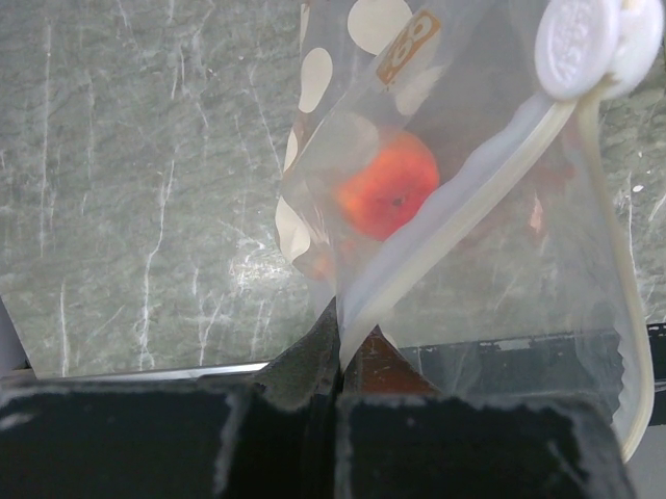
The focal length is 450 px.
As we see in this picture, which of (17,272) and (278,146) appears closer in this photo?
(278,146)

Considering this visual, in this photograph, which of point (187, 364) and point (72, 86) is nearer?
point (72, 86)

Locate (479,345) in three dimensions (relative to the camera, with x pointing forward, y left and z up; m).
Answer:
(0.420, -0.141, -0.092)

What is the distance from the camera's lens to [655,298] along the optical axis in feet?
1.273

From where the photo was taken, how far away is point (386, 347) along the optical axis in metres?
0.099

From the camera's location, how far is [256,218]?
1.313 feet

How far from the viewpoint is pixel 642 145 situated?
0.346 meters

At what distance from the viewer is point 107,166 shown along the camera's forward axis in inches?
15.64

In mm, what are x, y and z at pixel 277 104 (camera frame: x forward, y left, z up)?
(366, 44, 116)

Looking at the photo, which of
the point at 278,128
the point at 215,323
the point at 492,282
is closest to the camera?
the point at 278,128

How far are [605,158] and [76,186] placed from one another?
0.450 meters

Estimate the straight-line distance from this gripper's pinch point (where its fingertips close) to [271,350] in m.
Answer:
0.314

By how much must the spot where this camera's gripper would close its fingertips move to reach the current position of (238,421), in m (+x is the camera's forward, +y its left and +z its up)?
(-0.115, 0.014, 0.006)

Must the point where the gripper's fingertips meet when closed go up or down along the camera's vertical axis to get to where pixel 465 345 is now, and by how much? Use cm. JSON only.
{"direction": "down", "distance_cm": 7.4}

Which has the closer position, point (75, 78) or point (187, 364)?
point (75, 78)

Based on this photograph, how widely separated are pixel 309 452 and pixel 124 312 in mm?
442

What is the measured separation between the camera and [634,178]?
0.355m

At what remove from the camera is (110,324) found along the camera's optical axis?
0.452 meters

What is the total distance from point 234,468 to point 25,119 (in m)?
0.451

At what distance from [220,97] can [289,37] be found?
2.86 inches

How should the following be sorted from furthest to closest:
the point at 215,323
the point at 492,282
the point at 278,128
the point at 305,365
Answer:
1. the point at 215,323
2. the point at 492,282
3. the point at 278,128
4. the point at 305,365

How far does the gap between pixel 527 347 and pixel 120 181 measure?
1.308ft

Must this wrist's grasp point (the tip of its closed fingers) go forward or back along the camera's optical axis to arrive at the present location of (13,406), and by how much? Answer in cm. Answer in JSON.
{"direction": "back", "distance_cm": 11.4}

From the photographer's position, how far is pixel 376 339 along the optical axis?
10.4 cm

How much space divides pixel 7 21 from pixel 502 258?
0.441 meters

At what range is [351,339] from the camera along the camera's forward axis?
0.102 meters

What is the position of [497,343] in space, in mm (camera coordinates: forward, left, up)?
(417, -158, -90)
